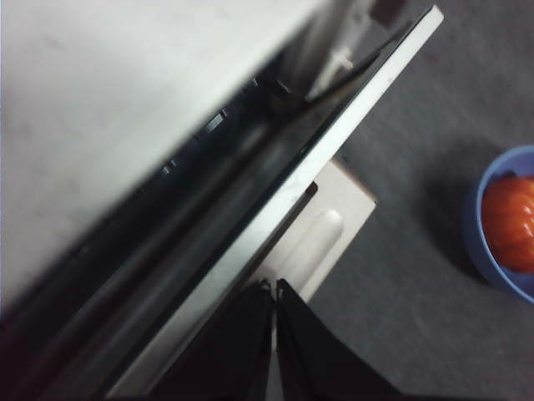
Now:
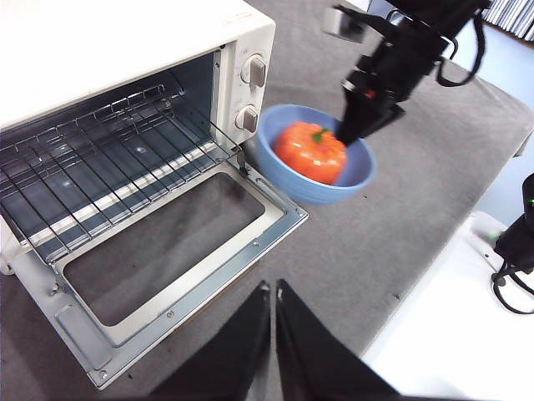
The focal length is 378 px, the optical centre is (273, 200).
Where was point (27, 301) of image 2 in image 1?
out of view
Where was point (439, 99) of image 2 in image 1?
out of view
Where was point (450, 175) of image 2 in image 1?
out of view
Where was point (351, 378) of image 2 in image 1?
on the gripper
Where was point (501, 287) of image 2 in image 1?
out of view
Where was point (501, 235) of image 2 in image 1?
out of view
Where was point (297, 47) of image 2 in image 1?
out of view
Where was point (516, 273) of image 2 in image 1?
out of view
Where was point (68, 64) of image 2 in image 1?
out of view
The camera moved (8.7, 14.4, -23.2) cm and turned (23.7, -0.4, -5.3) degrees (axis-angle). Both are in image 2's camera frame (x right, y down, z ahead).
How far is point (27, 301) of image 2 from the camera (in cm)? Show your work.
In image 1: out of view, so can't triangulate
Estimated depth ~ 40.5 cm
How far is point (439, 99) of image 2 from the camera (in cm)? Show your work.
In image 1: out of view, so can't triangulate
Estimated depth ~ 78.7 cm
